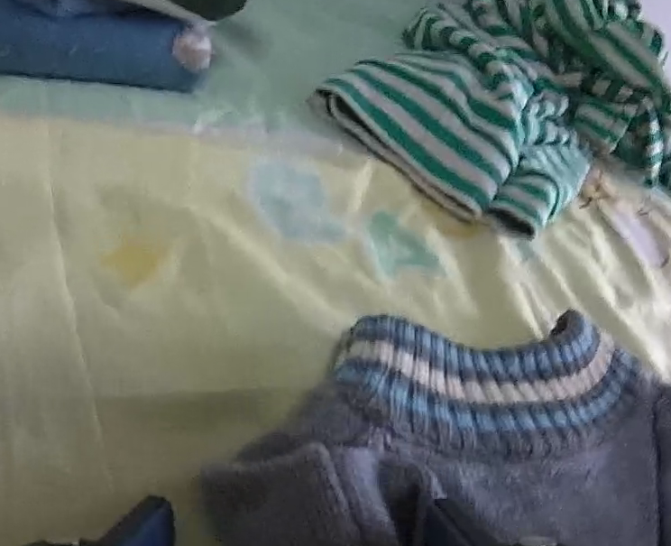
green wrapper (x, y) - No green wrapper in this image.
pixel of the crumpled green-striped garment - 513,109
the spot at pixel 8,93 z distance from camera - 9.6 inches.
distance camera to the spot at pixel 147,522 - 4.9 inches.
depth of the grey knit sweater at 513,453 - 8.4 inches.
